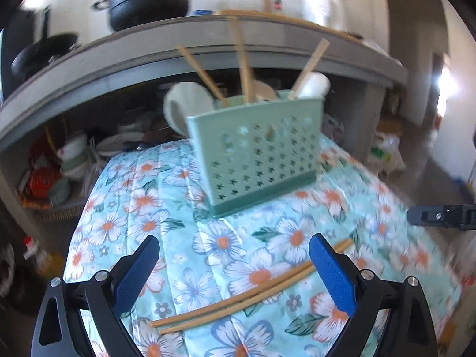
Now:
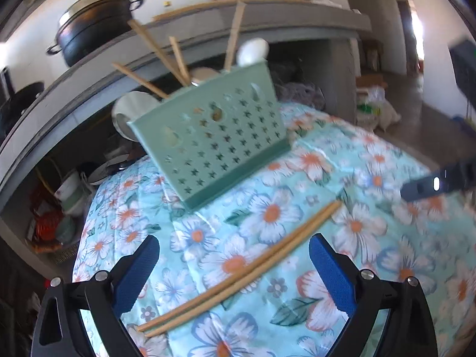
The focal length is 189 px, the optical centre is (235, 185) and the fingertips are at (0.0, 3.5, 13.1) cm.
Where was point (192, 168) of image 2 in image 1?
[232, 178]
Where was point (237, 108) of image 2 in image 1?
[287, 134]
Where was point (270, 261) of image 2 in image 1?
[292, 280]
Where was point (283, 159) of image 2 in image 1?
[309, 189]
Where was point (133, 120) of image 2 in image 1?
[192, 115]
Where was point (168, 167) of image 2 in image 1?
[212, 171]
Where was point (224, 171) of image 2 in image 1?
[257, 187]
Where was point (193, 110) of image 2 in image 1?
[252, 124]
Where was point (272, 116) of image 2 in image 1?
[312, 149]
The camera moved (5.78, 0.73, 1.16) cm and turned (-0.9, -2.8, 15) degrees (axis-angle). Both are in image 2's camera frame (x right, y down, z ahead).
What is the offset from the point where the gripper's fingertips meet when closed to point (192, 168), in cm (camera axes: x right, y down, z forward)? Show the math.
Same point in image 1: (232, 178)
Lens distortion: small
With the camera's turn undone = (232, 178) rotated by (0.9, 2.8, -15) degrees = (239, 175)
Parallax in x = 239 − 192 = 47 px
Pixels from centre = 239 − 235 = 4 px
Depth = (focal length × move right − pixels from centre × move ahead) / parallax = (189 × 5.78 − 4 × 1.16) / 47 = (1092.42 − 4.64) / 47 = 1087.78 / 47 = 23.1 cm
Right of the camera = (x − centre x) × depth / focal length = (192 − 235) × 23.1 / 189 = -5.3 cm
Down from the camera = (y − centre y) × depth / focal length = (168 − 185) × 23.1 / 189 = -2.1 cm
Offset = (right, down, depth) − fingertips = (-5.3, -2.1, 23.1) − (0.0, 3.5, 13.1) = (-5.3, -5.6, 10.0) cm
Between the fingers? no
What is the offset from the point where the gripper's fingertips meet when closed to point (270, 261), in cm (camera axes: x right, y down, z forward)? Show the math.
Same point in image 1: (292, 280)
Lens distortion: too large to triangulate
Depth by eye ≈ 15.5 cm
Right of the camera ≈ 3.2 cm
Down from the camera ≈ 6.8 cm
Offset = (right, down, depth) − fingertips = (3.2, 6.8, 15.5) − (0.0, 3.5, 13.1) = (3.2, 3.3, 2.4) cm
Between the fingers? no
